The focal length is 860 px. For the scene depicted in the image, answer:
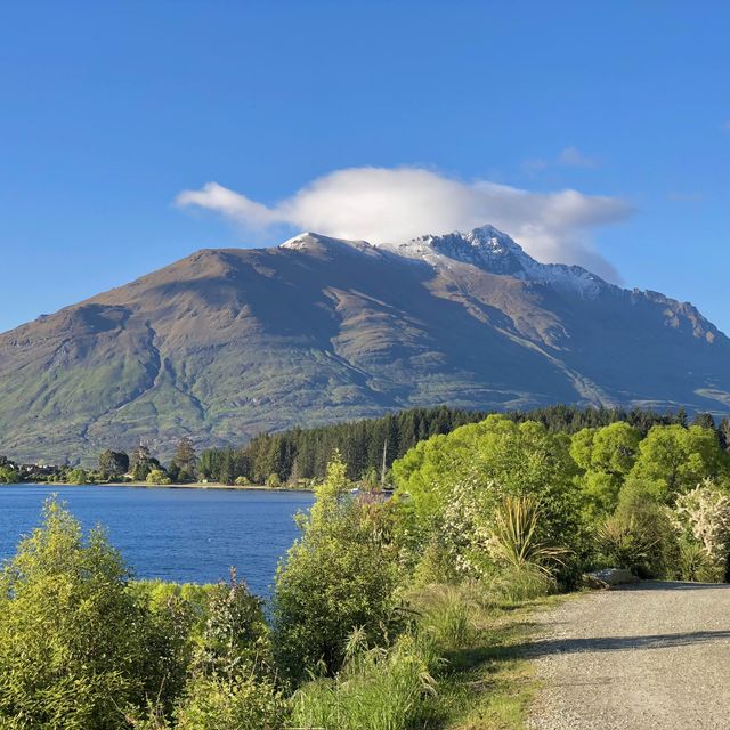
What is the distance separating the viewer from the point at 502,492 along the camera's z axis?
81.2 ft

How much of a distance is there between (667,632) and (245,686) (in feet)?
30.7

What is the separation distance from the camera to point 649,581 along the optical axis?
82.8ft

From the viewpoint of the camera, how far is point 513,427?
218 feet

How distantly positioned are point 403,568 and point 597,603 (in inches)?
207

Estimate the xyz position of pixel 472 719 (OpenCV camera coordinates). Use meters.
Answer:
(1.38, 4.54, 11.00)

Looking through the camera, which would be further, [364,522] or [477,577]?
[477,577]

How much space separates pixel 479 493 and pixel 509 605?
19.5 ft

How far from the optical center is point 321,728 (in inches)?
391

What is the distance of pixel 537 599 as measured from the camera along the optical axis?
20469 millimetres

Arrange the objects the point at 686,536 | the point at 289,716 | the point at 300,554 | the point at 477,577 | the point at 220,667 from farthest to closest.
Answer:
the point at 686,536
the point at 477,577
the point at 300,554
the point at 220,667
the point at 289,716

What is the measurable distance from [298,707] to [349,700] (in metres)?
0.68

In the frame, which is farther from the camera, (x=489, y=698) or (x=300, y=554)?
(x=300, y=554)

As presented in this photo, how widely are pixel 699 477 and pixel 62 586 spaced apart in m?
52.0

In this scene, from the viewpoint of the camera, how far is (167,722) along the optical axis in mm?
10070

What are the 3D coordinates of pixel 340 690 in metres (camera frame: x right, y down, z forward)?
(-0.34, 4.49, 11.82)

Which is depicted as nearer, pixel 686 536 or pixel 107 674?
pixel 107 674

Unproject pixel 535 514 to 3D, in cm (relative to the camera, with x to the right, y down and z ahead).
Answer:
(451, 397, 2269)

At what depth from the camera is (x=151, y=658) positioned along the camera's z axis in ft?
40.8

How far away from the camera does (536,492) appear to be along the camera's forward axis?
24.0 meters

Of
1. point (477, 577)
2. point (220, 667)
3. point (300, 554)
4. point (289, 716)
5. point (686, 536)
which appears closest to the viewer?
point (289, 716)

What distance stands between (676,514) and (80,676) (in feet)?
85.5

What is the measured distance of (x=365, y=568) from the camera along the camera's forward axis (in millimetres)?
16000
